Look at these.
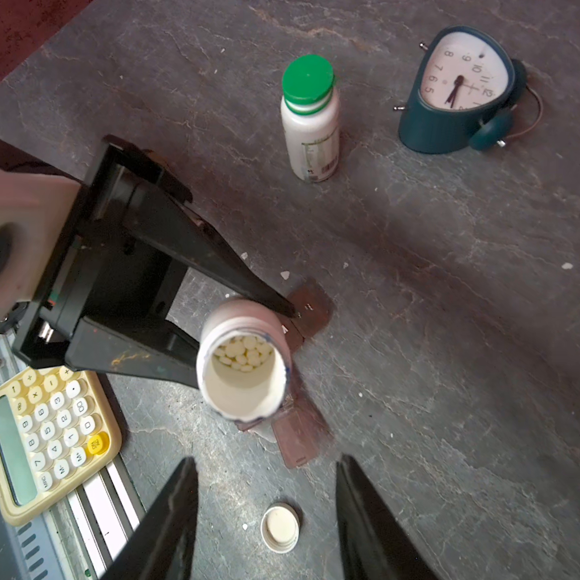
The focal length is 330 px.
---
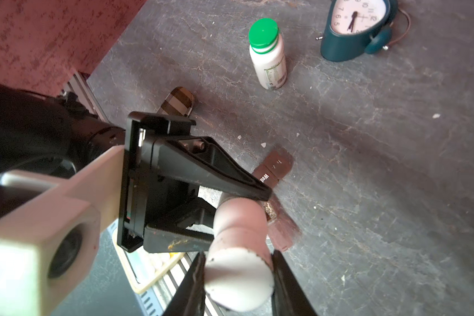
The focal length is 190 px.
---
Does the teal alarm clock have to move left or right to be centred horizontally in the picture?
Left.
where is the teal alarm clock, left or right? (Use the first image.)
Right.
